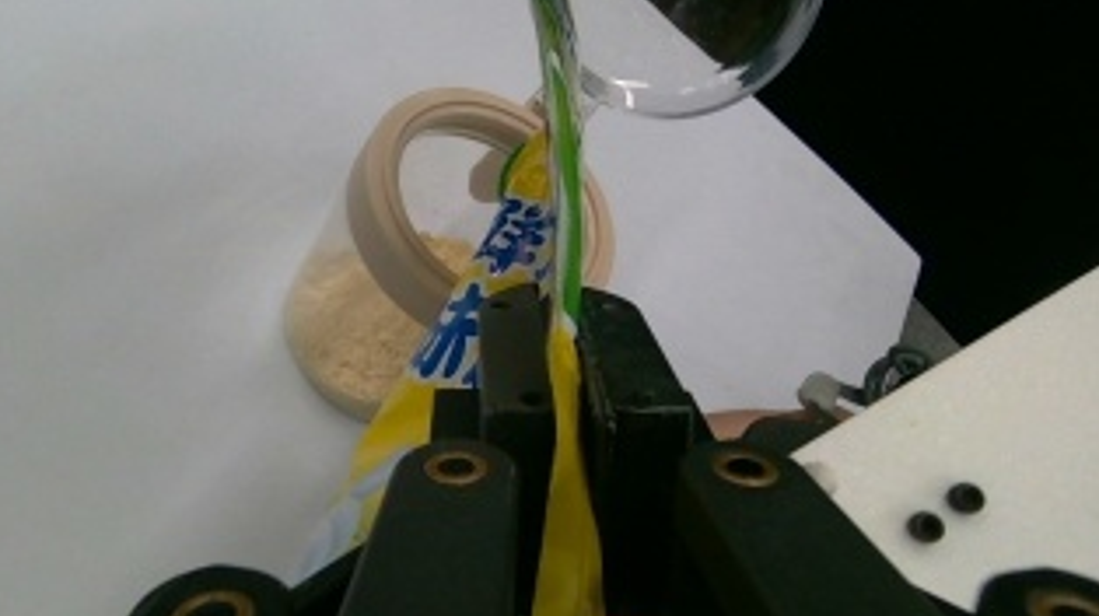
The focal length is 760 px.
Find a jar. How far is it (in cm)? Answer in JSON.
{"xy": [400, 295], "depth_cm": 20.2}
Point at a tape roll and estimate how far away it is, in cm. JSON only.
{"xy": [467, 113], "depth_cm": 22.8}
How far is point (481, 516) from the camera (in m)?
0.068
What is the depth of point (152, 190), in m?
0.271
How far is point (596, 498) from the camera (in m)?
0.084
